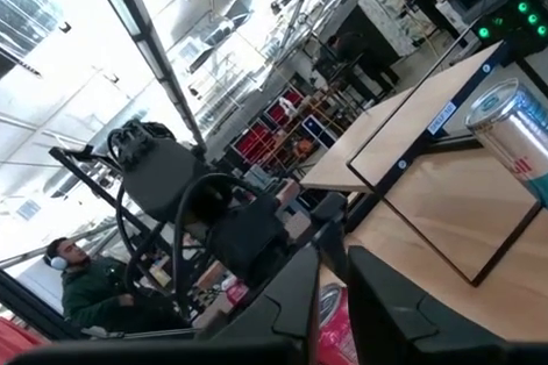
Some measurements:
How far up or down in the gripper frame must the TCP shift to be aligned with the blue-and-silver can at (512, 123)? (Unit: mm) up 8 mm
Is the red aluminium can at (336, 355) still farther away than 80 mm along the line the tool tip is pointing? yes
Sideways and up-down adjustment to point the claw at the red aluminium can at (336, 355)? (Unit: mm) right 16 mm; down 151 mm
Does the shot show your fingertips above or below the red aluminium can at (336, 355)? above
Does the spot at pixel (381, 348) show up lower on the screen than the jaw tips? yes
